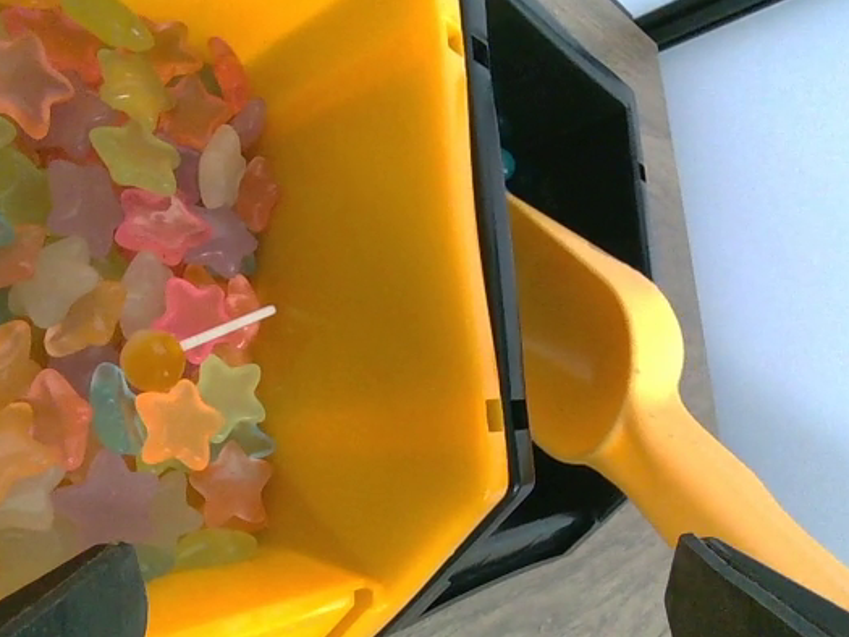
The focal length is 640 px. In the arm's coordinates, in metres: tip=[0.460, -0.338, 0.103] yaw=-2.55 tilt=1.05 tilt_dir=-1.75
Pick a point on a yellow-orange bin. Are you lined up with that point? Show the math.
Yellow-orange bin: at (375, 354)
Going straight down, the gripper lands at: (154, 556)
Offset right in the image ≈ 0.035 m
Offset up in the image ≈ 0.046 m
Image right, in the arm's axes = (cos(yaw), sin(yaw)) = (cos(-2.55), sin(-2.55)) = (-0.830, -0.558)
Image up, in the arm's axes = (-sin(yaw), cos(yaw)) = (0.558, -0.830)
Move = offset right × image right + offset up × image up = 0.035 × (-0.830, -0.558) + 0.046 × (0.558, -0.830) = (-0.003, -0.058) m
Goal = tip + move = (0.460, -0.338) + (-0.003, -0.058) = (0.457, -0.396) m
Length of the move = √((-0.003)² + (-0.058)²) = 0.058 m
Lined up (within 0.02 m)? 0.058 ≥ 0.02, so no
